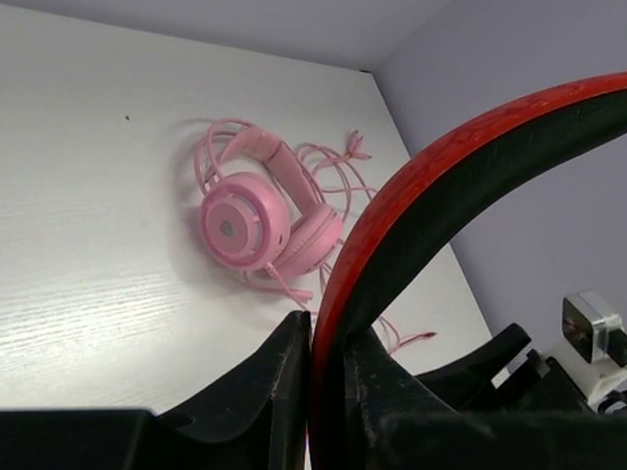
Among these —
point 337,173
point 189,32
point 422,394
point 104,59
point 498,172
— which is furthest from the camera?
point 337,173

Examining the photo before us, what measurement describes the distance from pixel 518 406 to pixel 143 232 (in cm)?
39.5

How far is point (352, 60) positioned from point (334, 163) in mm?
255

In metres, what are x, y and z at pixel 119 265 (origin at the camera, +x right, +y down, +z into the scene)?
(-0.188, 0.030, 0.518)

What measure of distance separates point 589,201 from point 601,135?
2.508 feet

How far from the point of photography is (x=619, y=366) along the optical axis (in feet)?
1.182

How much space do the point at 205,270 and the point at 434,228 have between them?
49.1 cm

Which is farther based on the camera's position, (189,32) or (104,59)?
(189,32)

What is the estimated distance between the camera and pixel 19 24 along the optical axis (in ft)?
1.859

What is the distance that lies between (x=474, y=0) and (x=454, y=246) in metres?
0.420

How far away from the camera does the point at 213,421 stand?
7.2cm

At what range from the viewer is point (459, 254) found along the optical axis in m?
0.941

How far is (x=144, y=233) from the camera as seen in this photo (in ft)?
1.804

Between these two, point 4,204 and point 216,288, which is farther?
point 216,288

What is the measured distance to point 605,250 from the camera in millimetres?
771

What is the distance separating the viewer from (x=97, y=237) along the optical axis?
0.516 metres

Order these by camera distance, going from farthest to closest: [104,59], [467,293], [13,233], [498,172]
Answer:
[467,293], [104,59], [13,233], [498,172]

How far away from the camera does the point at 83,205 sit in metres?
0.522

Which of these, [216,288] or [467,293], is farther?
[467,293]

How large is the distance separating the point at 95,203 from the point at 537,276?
26.69 inches

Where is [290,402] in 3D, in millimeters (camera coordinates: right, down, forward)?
(-3, 26, 80)

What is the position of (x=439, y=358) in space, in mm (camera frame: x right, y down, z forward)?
(193, 188, 773)

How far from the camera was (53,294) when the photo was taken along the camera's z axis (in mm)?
467
